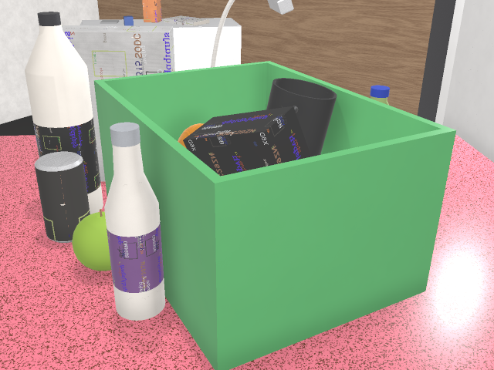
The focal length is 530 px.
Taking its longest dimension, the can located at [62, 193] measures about 13.3 centimetres.
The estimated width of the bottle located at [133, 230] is 5.7 centimetres.
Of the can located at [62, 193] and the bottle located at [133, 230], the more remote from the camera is the can.
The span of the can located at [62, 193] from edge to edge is 6.3 centimetres.
